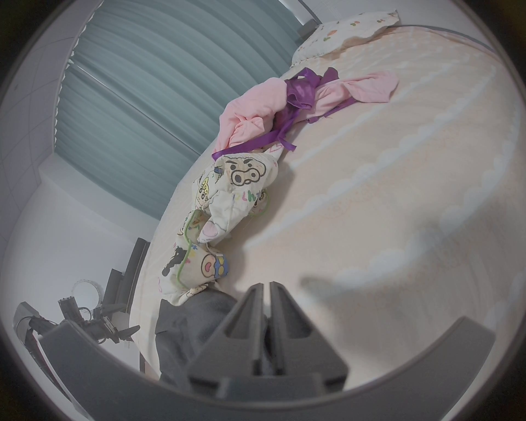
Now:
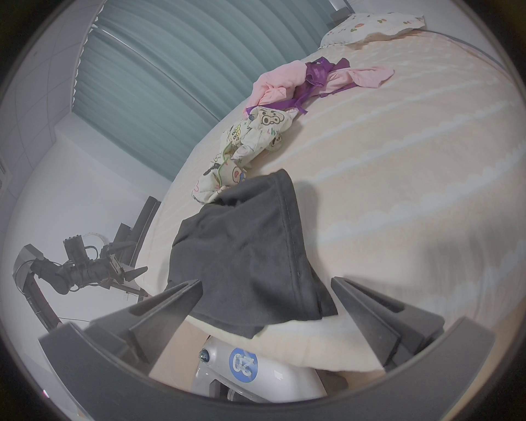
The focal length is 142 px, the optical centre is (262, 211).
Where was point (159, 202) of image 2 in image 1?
[148, 244]
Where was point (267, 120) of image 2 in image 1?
[240, 178]
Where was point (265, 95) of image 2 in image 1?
[236, 131]
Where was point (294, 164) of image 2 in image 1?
[292, 250]
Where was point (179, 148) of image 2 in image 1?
[163, 186]
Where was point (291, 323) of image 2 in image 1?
out of view
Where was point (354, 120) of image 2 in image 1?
[376, 163]
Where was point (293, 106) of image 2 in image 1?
[275, 140]
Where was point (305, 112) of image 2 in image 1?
[293, 147]
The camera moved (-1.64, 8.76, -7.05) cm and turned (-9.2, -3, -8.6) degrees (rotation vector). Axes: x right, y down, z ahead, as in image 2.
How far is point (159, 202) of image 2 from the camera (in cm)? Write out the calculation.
In image 1: (148, 244)
Lens distortion: too large to triangulate
Depth by eye ~ 216.2 cm
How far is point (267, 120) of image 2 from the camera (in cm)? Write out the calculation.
In image 1: (240, 178)
Lens distortion: too large to triangulate
Depth by eye ~ 20.3 cm
